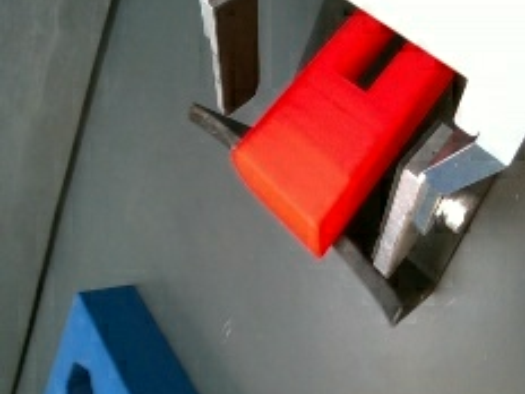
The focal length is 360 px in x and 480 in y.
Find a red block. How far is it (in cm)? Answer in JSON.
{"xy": [315, 157], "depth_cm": 14.2}
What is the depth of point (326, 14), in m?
0.209
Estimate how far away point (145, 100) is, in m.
0.306
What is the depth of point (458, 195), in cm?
17.2
